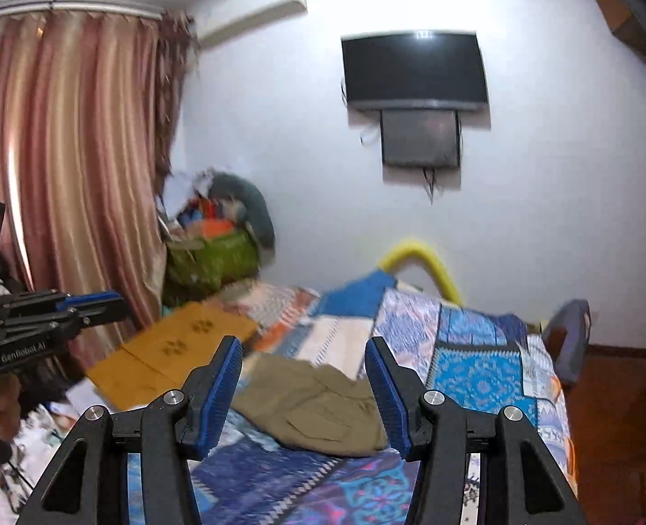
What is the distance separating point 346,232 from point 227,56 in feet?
5.05

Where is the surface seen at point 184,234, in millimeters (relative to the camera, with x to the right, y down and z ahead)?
(-858, -183, 1591)

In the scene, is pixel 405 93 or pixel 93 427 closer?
pixel 93 427

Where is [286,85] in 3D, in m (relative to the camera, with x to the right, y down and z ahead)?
(-0.204, -1.096, 1.479)

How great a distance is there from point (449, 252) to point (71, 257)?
208.3 cm

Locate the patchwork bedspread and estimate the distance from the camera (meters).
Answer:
(473, 374), 0.533 meters

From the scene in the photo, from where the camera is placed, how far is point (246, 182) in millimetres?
1659

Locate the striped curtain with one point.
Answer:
[60,155]

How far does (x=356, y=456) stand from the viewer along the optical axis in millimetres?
363

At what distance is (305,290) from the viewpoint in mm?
1151

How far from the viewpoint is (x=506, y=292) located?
1341mm

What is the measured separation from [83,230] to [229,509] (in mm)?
1597

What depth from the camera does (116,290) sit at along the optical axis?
1.37m

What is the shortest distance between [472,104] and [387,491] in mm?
1494

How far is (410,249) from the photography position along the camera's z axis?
1490 millimetres

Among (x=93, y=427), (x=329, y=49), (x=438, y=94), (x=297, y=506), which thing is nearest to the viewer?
(x=93, y=427)

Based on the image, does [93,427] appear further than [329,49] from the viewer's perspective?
No

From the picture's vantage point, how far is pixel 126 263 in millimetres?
1400

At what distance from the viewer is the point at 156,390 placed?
574 millimetres
